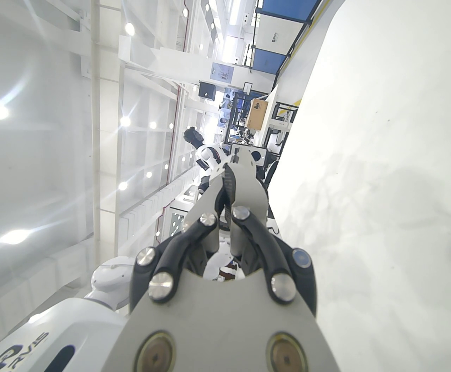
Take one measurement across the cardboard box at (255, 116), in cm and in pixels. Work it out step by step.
True size: about 31.7 cm
Opposite edges: (252, 128), (260, 99)
Apparent size = sqrt((260 - 252)^2 + (128 - 99)^2) = 30 px
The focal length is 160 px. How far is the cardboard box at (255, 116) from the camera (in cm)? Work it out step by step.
Distance from the camera = focal length * true size / apparent size = 160 * 31.7 / 30 = 169.1 cm
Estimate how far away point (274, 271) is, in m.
0.06
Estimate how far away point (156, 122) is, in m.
4.40
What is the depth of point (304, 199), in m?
0.34
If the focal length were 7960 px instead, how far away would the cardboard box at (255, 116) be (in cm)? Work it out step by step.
Distance from the camera = focal length * true size / apparent size = 7960 * 31.7 / 30 = 8411.1 cm
